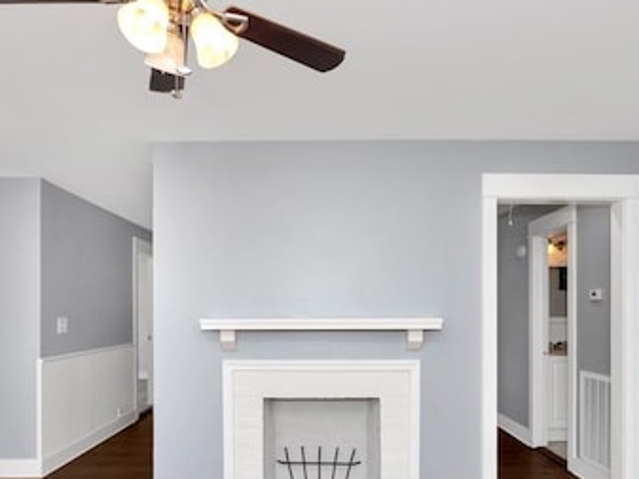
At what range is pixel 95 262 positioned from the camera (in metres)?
4.97

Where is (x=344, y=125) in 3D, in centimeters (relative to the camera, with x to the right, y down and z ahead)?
(14, -64, 305)

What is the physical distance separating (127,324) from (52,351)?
161 cm

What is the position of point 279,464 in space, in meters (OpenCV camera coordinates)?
(-0.27, 1.56, 3.37)

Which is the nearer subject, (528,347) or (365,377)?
(365,377)

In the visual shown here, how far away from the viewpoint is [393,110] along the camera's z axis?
9.20 ft

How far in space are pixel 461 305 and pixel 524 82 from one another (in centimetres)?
135

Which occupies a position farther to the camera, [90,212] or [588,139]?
[90,212]

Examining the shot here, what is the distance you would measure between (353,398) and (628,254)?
1.94m

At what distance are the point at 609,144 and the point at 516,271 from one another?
6.32ft

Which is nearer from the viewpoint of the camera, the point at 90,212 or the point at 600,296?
the point at 600,296

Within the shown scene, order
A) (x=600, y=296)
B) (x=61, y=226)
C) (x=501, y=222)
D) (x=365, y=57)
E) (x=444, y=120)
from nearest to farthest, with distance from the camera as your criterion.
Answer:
(x=365, y=57)
(x=444, y=120)
(x=600, y=296)
(x=61, y=226)
(x=501, y=222)

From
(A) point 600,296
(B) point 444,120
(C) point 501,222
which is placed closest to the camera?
(B) point 444,120

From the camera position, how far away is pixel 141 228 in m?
6.13

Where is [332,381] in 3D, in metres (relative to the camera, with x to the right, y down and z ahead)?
(0.08, 0.90, 3.12)

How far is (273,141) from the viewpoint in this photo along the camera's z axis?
3308mm

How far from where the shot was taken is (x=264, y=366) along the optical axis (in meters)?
3.13

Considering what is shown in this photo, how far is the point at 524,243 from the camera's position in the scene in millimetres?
4869

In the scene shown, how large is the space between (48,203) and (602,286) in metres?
4.24

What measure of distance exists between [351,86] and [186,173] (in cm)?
129

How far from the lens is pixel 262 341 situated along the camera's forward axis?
3.16m

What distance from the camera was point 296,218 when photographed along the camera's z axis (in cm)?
326

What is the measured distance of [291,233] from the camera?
3.25m
